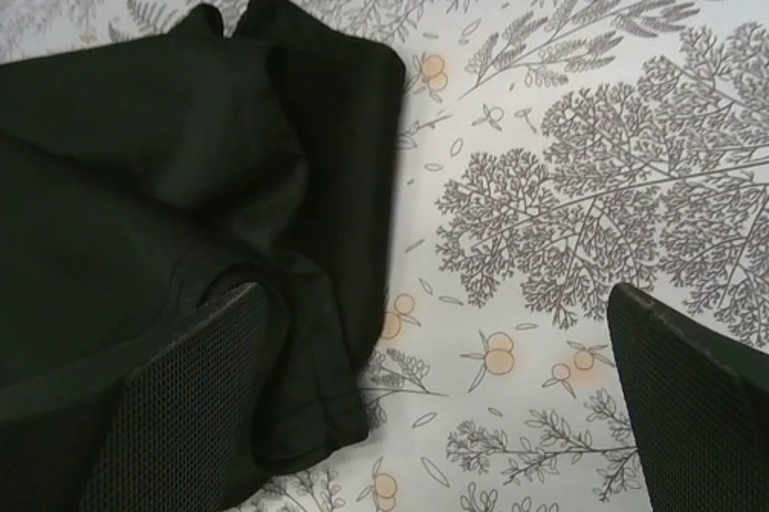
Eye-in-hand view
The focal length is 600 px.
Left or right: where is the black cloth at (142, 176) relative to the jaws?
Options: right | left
left
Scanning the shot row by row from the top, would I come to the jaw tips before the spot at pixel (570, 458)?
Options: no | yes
yes
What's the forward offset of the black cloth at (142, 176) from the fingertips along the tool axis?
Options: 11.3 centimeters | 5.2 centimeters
11.3 centimeters
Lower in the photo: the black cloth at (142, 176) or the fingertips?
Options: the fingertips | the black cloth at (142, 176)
the fingertips
